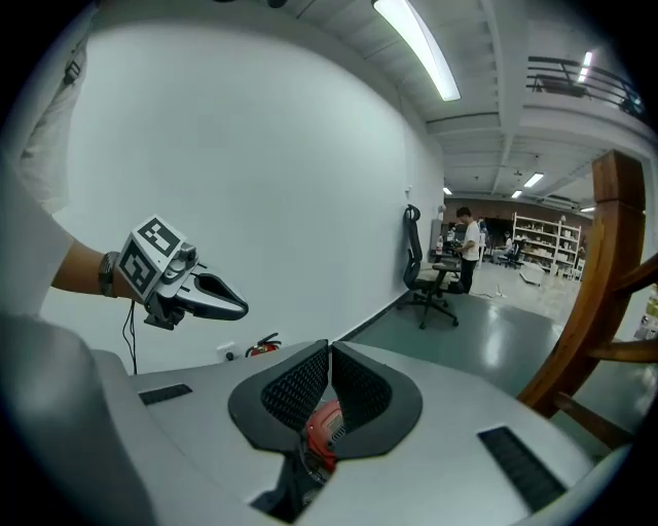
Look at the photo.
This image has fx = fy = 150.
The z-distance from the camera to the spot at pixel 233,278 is 23.7 inches.
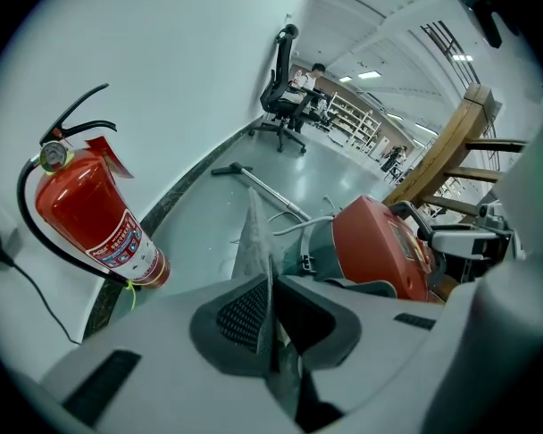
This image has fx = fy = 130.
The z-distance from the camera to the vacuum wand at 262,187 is 28.4 inches.
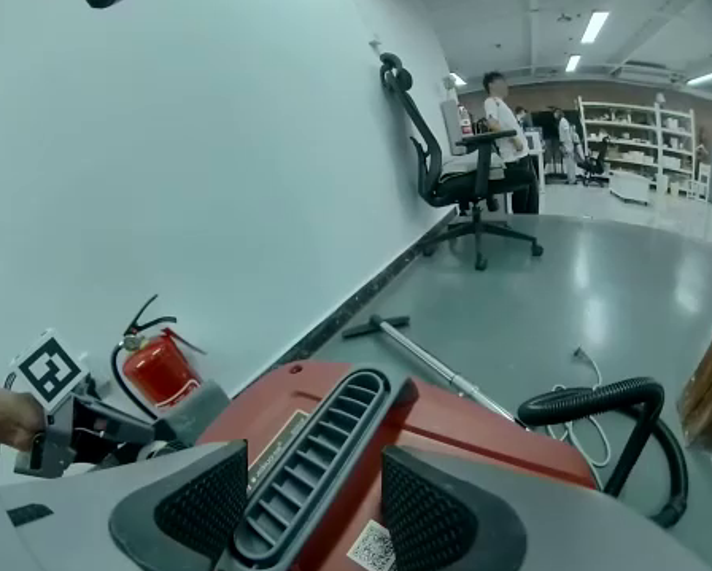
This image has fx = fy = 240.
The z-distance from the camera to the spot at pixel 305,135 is 31.9 inches.
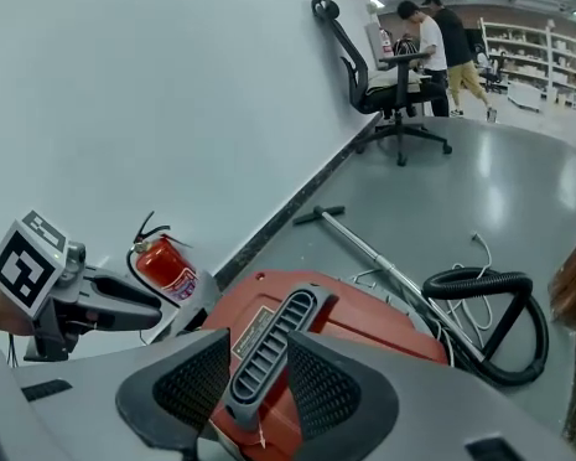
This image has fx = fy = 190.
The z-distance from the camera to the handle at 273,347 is 5.0 inches.
